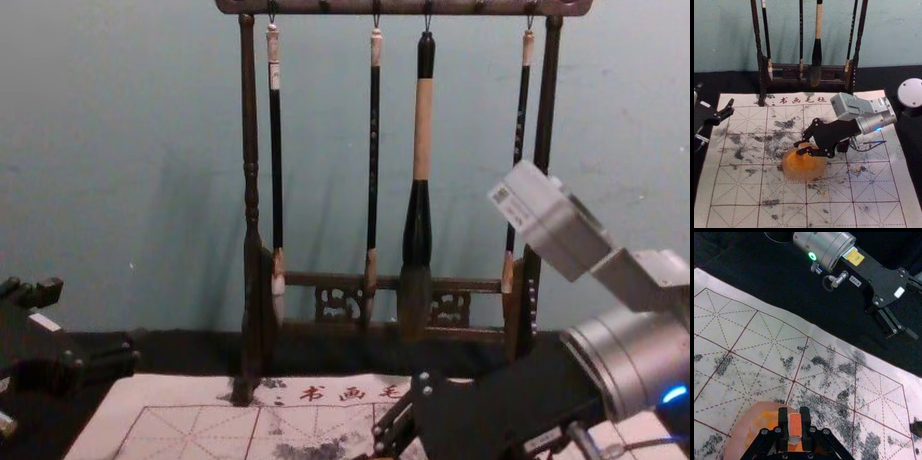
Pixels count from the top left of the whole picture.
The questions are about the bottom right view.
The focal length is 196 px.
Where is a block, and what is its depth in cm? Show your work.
Pixel: (795, 424)
Opposite edges: (794, 413), (795, 444)
Span in pixels = √((795 − 794)² + (444 − 413)²) = 31 px
Physical span ≈ 2.4 cm
Depth = focal length × physical span / span in pixels = 196 × 2.4 / 31 = 15.2 cm
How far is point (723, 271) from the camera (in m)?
0.379
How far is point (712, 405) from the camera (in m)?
0.218
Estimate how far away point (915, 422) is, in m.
0.295
